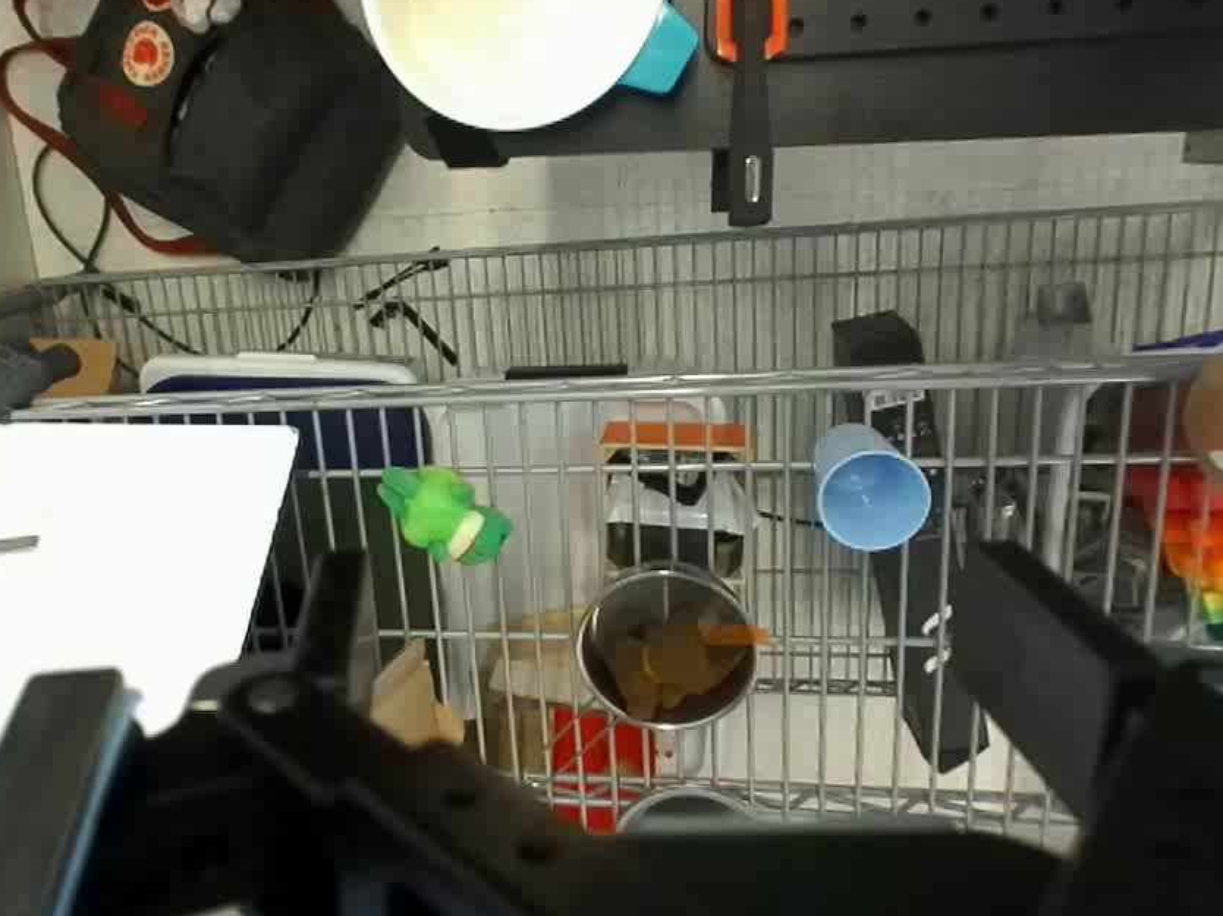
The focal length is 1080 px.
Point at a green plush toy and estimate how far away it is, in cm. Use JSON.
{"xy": [446, 525], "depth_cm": 60.1}
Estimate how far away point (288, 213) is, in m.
1.224
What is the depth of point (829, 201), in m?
1.172
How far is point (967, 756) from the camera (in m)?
1.124
